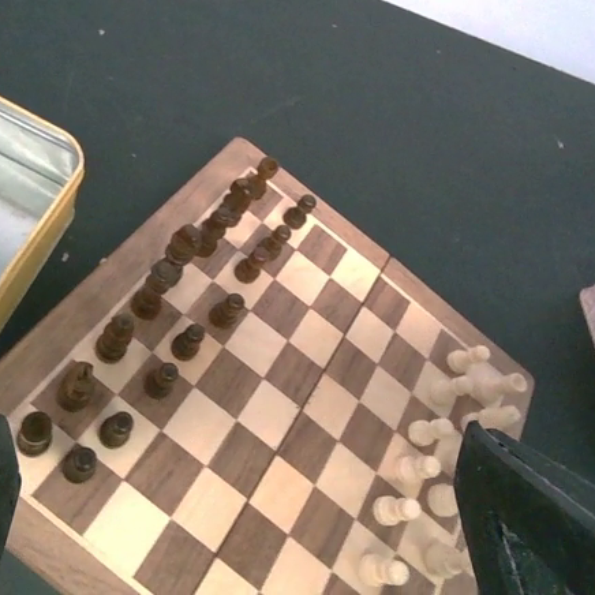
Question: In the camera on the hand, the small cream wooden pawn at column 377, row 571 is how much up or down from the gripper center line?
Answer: 18.8 cm down

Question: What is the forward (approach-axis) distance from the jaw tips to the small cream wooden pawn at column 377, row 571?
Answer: 11.0 cm

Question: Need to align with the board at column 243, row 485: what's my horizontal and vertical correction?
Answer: 0.2 cm right and 15.3 cm down

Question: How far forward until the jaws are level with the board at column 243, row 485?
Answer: 13.4 cm

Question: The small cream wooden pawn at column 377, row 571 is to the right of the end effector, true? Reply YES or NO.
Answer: YES

